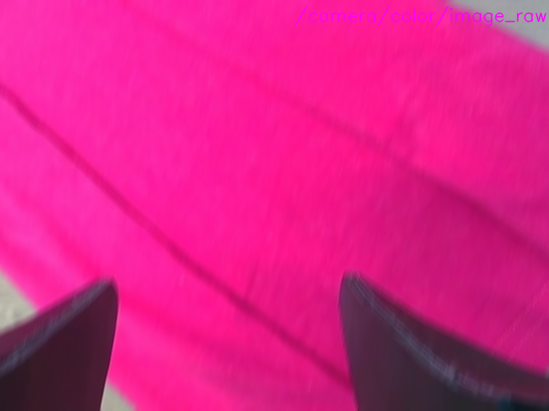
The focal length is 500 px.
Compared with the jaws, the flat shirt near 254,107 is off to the right.
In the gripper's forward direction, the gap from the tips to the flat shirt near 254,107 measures 137 millimetres.
